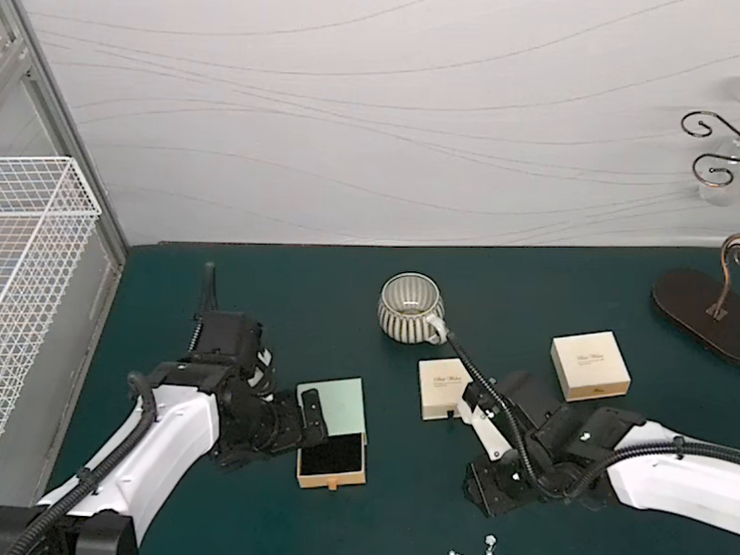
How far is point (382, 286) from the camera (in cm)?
108.5
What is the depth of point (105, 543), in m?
0.45
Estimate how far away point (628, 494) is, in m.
0.62
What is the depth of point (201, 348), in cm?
73.0
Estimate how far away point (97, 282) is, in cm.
121.3
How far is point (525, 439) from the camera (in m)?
0.69
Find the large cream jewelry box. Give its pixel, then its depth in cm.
(589, 367), 104.7 cm
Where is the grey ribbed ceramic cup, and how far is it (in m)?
(417, 315), 1.055 m
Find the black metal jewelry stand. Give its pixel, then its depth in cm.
(698, 303), 113.6 cm
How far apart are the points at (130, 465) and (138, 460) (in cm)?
0.9
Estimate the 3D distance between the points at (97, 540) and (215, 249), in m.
0.89
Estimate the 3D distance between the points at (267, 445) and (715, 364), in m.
0.70
